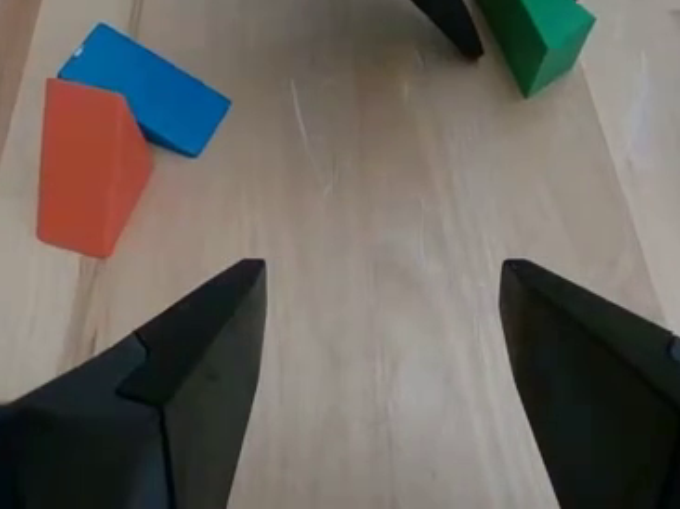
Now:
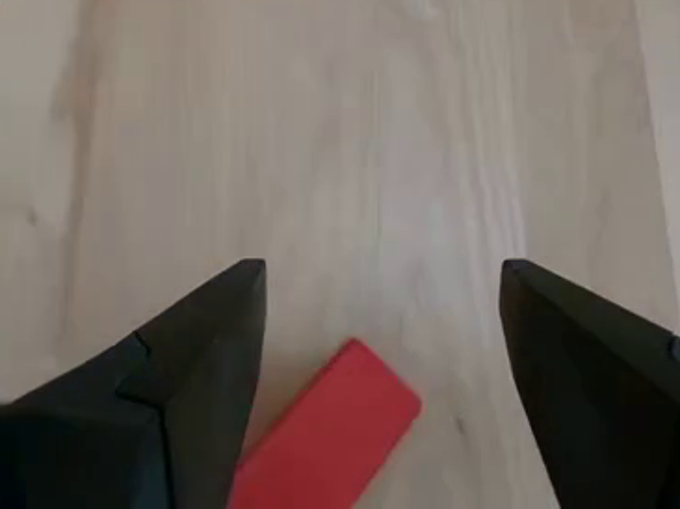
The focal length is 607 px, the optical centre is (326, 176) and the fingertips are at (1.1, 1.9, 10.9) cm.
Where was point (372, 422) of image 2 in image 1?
out of view
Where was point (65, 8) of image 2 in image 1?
[62, 295]
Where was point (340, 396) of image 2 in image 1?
out of view
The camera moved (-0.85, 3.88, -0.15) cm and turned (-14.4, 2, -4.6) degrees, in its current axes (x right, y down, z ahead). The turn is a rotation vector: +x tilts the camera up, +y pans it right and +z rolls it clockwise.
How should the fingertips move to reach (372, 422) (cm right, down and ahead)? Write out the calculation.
Same point in image 1: out of view, so can't triangulate
Estimated depth ≈ 16.5 cm
Right of the camera = (x - centre x) * depth / focal length = (372 - 326) * 16.5 / 607 = 1.3 cm
Down from the camera = (y - centre y) * depth / focal length = (422 - 176) * 16.5 / 607 = 6.7 cm
Offset = (right, down, depth) - fingertips = (1.3, 6.7, 16.5) - (1.1, 1.9, 10.9) = (0.2, 4.8, 5.6) cm
Would closing now pinch that exact spot? no
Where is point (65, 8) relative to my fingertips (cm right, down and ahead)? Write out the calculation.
Same point in image 1: (62, 295)
Lens distortion: small
Corrected for the turn = (62, 295) rotated by (14.4, -2, 4.6) degrees = (37, 119)
Disparity in y = 119 - 8 = 111 px
Pixels from centre = 119 - 176 = -57 px
Depth = (focal length * move down - pixels from centre * move ahead) / disparity = (607 * 3.88 - (-57) * (-0.15)) / 111 = (2355.16 - 8.55) / 111 = 2346.61 / 111 = 21.1 cm
Right of the camera = (x - centre x) * depth / focal length = (65 - 326) * 21.1 / 607 = -9.1 cm
Down from the camera = (y - centre y) * depth / focal length = (8 - 176) * 21.1 / 607 = -5.8 cm
Offset = (right, down, depth) - fingertips = (-9.1, -5.8, 21.1) - (1.1, 1.9, 10.9) = (-10.2, -7.7, 10.2) cm
Would closing now pinch that exact spot? no
